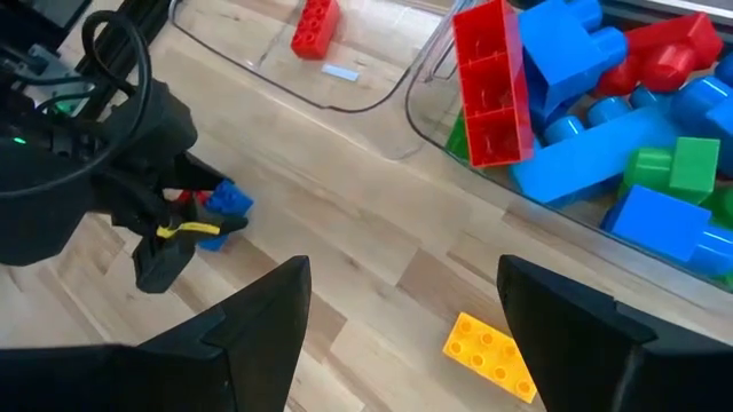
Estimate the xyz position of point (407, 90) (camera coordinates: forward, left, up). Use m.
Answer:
(0.232, -0.021, 0.072)

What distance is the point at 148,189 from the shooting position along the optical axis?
0.28m

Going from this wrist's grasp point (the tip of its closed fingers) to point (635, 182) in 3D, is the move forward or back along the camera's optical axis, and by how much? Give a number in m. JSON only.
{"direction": "forward", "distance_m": 0.113}

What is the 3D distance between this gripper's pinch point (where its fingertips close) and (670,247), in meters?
0.17

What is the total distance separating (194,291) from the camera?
1.213 ft

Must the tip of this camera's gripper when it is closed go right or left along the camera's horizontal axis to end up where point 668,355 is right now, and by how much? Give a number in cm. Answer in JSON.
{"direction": "right", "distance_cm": 3.2}

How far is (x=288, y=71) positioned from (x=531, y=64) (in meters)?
0.26

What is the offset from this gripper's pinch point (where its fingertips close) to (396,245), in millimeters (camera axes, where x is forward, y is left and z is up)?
(210, -9, -14)

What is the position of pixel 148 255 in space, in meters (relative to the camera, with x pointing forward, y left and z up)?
(0.271, 0.165, -0.036)

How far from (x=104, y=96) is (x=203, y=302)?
0.33 m

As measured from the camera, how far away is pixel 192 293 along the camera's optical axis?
1.212 ft

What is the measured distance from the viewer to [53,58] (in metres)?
0.53

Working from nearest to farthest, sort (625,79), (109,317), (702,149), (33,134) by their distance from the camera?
(702,149)
(33,134)
(625,79)
(109,317)

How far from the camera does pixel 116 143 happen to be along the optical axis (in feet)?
0.82

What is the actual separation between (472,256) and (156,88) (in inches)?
10.58

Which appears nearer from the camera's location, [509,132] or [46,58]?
[509,132]

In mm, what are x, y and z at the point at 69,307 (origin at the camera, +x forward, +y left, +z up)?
(416, 343, -113)

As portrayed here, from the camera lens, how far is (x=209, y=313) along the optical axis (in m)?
0.07

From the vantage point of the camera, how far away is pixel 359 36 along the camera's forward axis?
393 mm

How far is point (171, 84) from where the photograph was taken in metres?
0.47

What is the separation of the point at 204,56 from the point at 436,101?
309mm

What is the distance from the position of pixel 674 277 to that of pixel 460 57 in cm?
20.7

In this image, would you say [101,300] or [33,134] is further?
[101,300]

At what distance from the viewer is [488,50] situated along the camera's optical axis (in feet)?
0.74

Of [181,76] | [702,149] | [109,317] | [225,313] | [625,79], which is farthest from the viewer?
[181,76]

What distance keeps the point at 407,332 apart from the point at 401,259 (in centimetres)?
5.9

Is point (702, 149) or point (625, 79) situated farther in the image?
point (625, 79)
